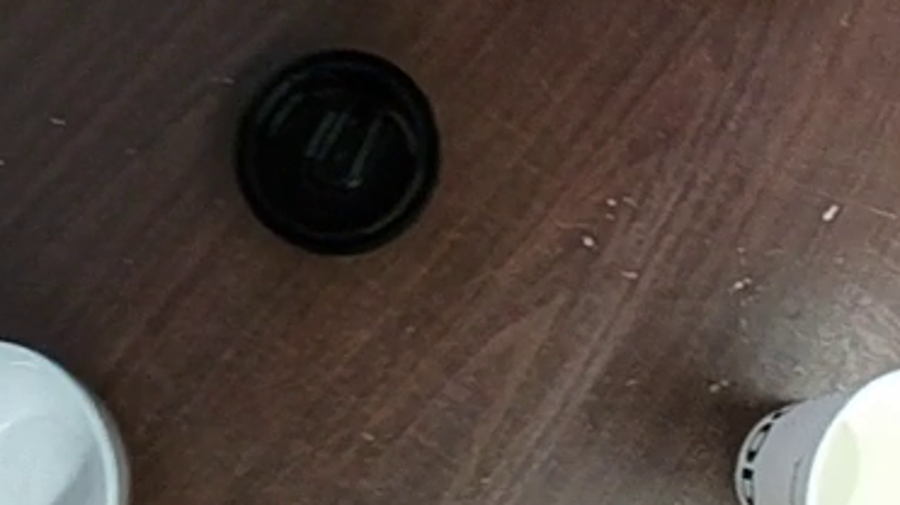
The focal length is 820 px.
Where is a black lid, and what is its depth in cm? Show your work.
Location: (340, 139)
Opposite edges: (338, 52), (338, 253)
Size in the image = 253 − 52 = 201 px
Actual size ≈ 8.9 cm
Distance from the camera = focal length × actual size / size in the image = 820 × 8.9 / 201 = 36.3 cm
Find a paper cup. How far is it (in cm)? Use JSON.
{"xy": [884, 481], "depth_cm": 22.7}
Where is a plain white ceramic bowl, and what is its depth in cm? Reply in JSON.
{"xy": [1, 457], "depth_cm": 33.5}
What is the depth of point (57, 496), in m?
0.334
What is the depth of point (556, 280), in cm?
36.2
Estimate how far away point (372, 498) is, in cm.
34.0
